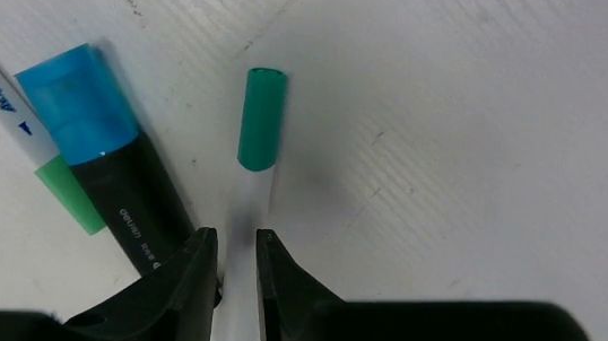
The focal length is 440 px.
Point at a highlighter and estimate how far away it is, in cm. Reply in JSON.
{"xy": [72, 89], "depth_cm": 13.0}
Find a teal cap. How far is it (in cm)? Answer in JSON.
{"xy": [266, 89], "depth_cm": 13.0}
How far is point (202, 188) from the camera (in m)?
0.157
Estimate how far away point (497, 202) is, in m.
0.145
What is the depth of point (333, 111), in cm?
13.8
